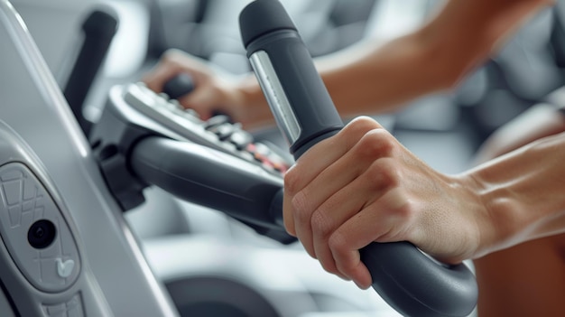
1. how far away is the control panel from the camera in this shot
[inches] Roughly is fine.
It's roughly 34 inches from the lens.
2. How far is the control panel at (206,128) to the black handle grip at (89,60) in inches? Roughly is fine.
It comes to 6 inches.
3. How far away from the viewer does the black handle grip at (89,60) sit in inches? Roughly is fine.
38 inches.
